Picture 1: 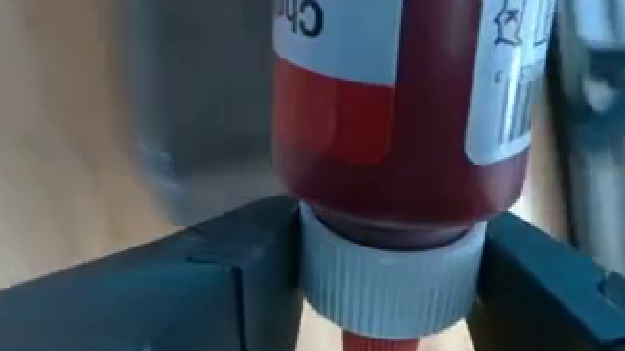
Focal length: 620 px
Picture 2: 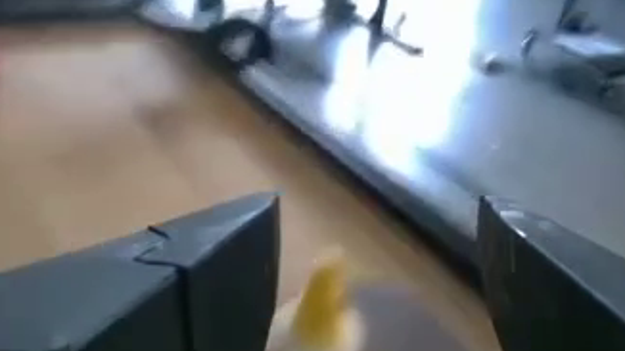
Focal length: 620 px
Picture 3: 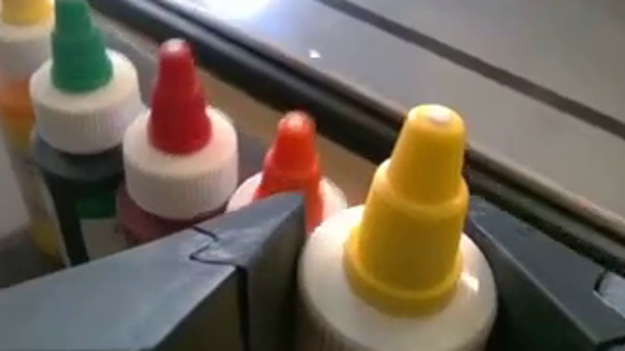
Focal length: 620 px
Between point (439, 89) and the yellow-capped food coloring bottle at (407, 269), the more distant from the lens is point (439, 89).
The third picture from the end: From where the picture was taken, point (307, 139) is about 8.1 cm away.
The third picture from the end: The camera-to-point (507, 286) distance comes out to 8.2 cm.
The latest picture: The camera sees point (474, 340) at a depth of 7.9 cm.
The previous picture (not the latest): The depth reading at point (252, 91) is 52.9 cm.
